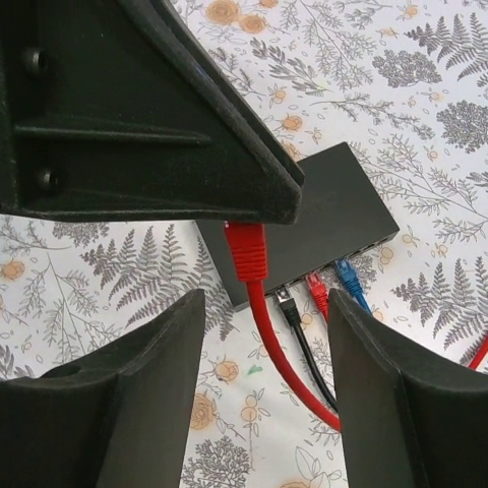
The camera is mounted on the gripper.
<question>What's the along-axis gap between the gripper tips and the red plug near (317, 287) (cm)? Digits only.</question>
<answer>11.2</answer>
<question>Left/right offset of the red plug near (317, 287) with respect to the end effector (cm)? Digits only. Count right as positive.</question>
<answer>+4.1</answer>
